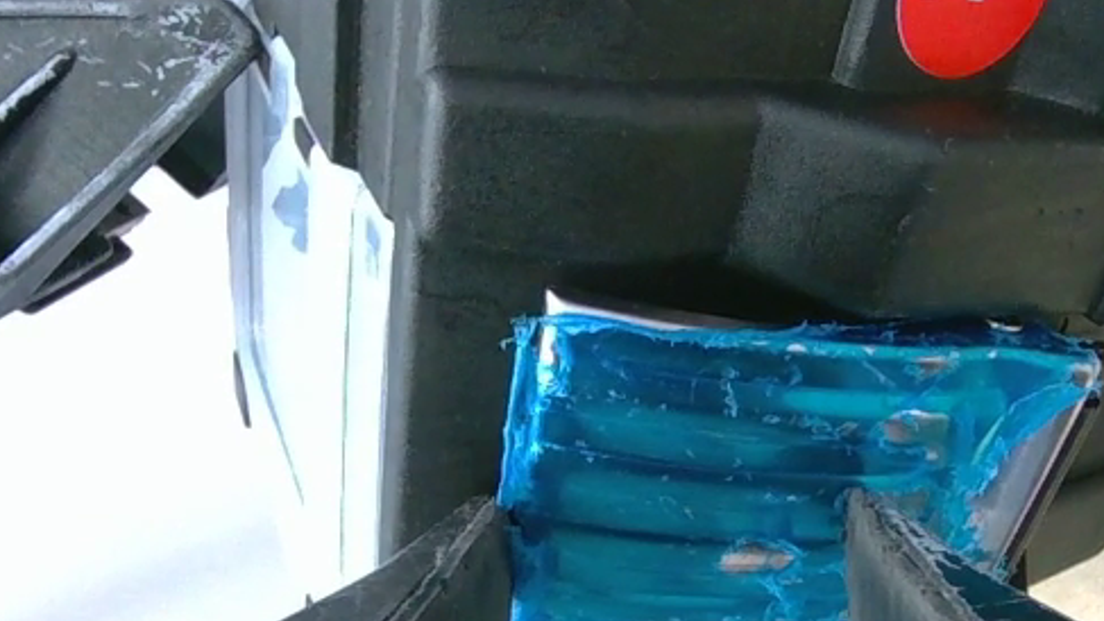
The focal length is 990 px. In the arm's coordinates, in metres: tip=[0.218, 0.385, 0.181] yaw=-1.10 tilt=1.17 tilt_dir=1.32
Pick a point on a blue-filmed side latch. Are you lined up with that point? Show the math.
Blue-filmed side latch: at (692, 438)
Where the gripper would land, going straight down: (681, 525)
Offset right in the image: about 0.009 m
Offset up in the image: about 0.016 m
Image right, in the arm's axes = (cos(yaw), sin(yaw)) = (cos(-1.10), sin(-1.10)) = (0.454, -0.891)
Image up, in the arm's axes = (-sin(yaw), cos(yaw)) = (0.891, 0.454)
Move = offset right * image right + offset up * image up = 0.009 * (0.454, -0.891) + 0.016 * (0.891, 0.454) = (0.018, -0.001) m
New position = tip + move = (0.218, 0.385) + (0.018, -0.001) = (0.236, 0.384) m
Length of the move = sqrt(0.018^2 + (-0.001)^2) = 0.018 m
Lined up (within 0.02 m)? 0.018 < 0.02, so yes
